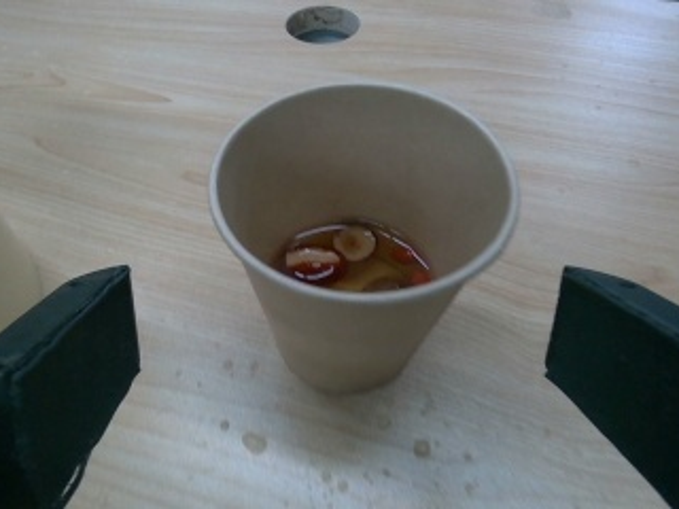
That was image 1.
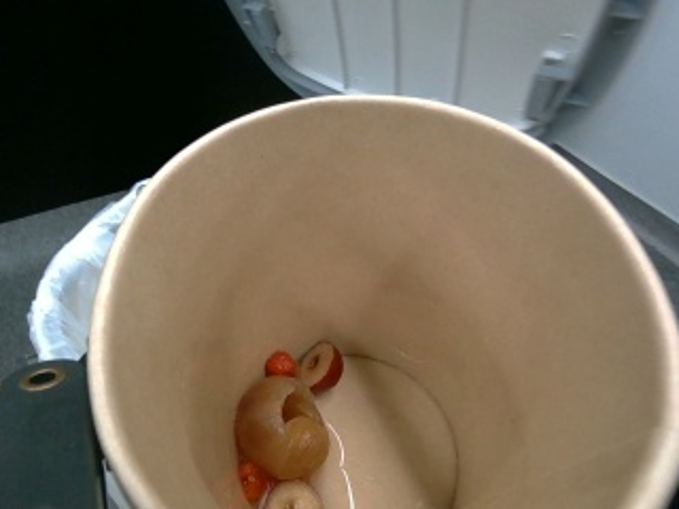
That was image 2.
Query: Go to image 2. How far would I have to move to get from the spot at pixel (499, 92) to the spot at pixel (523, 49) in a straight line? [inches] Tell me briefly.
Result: Close to 0.8 inches.
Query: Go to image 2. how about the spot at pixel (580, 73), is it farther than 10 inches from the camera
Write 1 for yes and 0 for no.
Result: 0
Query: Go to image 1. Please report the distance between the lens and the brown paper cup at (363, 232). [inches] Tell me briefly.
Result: Maybe 6.7 inches.
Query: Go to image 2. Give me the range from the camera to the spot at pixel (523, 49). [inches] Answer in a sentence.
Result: It's 7.7 inches away.
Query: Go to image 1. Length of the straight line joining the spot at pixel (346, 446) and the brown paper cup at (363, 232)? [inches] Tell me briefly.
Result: Estimated: 2.9 inches.
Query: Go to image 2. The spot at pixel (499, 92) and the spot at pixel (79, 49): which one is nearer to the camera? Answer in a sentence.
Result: The spot at pixel (499, 92) sits closer.
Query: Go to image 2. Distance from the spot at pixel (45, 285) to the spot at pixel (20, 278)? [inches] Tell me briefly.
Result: Best guess: 53.6 inches.
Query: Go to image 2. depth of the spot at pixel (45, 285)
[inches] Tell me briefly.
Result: Maybe 7.4 inches.
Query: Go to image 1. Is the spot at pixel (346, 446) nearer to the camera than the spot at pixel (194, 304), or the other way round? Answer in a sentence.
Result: The spot at pixel (346, 446) is closer to the camera.
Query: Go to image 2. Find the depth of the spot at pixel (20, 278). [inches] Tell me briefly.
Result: Depth: 50.4 inches.
